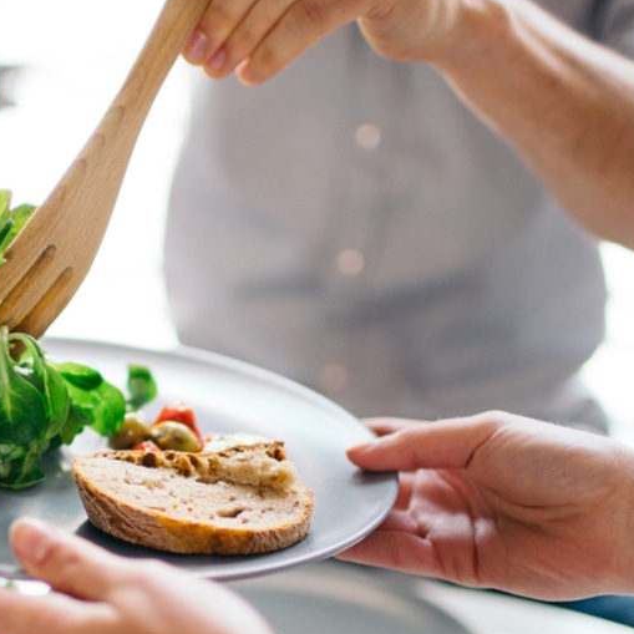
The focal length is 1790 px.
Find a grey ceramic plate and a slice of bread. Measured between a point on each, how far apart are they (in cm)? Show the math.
Grey ceramic plate: pixel (57, 493), depth ≈ 79.2 cm
Slice of bread: pixel (196, 498), depth ≈ 79.0 cm
Difference in the image plane ≈ 6.1 cm
Depth difference = 79.2 − 79.0 = 0.2 cm
Straight-line distance = √(difference in the image plane² + depth difference²) = √(6.1² + 0.2²) = 6.1 cm
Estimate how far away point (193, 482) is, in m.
0.805
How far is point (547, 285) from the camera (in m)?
1.221
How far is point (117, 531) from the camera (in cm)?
75.9
